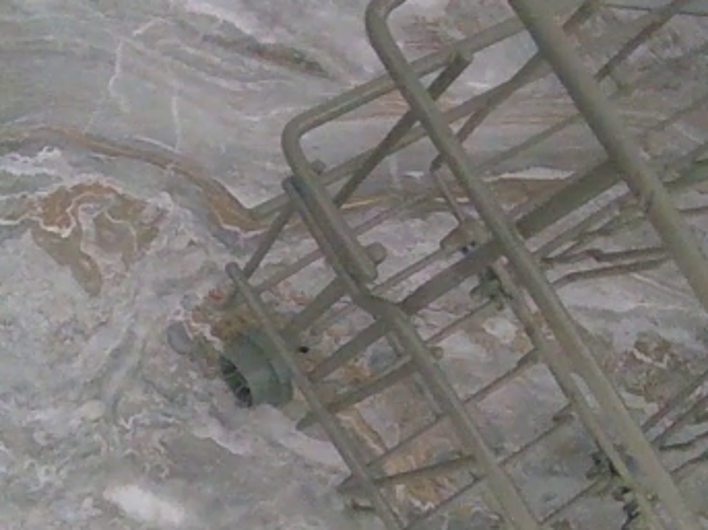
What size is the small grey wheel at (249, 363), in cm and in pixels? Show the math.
Physical size ≈ 3.0 cm
Opposite edges: (235, 339), (274, 404)
Size in the image = √((274 - 235)² + (404 - 339)²) = 76 px
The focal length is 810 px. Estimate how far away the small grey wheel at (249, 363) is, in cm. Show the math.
Distance from the camera = focal length · physical size / size in the image = 810 · 3.0 / 76 = 32.0 cm
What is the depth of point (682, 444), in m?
0.391
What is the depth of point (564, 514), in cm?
38.7
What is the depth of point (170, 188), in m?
0.361
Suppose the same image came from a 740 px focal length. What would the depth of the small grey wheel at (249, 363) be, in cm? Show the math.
Distance from the camera = focal length · physical size / size in the image = 740 · 3.0 / 76 = 29.2 cm
